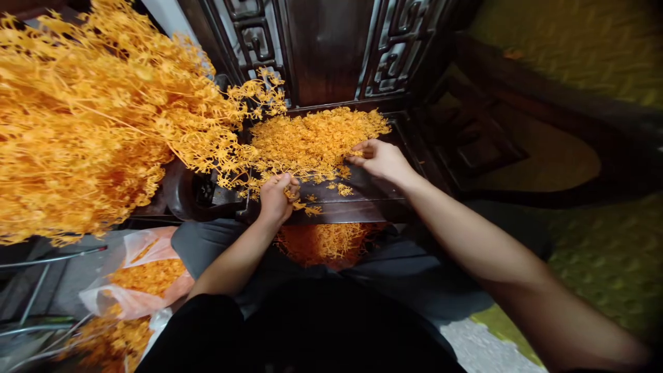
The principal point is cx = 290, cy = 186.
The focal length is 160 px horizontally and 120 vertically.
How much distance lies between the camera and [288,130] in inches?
21.41

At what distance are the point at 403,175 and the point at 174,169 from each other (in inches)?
15.04

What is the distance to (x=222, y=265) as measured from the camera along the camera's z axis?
28.4cm

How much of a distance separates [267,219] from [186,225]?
222 mm

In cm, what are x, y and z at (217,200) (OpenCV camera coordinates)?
(-39.8, 10.2, 88.9)

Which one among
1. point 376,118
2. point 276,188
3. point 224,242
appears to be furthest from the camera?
point 376,118

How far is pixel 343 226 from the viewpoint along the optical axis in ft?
1.858

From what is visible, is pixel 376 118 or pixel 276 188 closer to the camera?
pixel 276 188

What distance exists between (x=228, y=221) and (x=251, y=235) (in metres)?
0.146

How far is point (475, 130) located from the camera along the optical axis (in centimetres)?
35.4

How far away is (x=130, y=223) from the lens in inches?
23.50

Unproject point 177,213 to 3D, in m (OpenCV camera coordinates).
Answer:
(-0.183, 0.059, 0.265)

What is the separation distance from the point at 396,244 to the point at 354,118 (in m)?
0.464

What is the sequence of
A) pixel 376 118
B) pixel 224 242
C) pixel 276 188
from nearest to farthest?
pixel 276 188
pixel 224 242
pixel 376 118

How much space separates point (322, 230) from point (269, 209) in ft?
1.106

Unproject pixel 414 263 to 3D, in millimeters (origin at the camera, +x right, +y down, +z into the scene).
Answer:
(250, 204, 326)

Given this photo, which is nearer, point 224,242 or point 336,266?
point 224,242

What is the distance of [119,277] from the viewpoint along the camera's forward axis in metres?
0.517

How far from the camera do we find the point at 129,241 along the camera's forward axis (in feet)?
1.859

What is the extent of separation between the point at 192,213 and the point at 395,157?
371 mm

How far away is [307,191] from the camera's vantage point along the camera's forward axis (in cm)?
48.6

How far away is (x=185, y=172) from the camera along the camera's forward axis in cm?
26.8
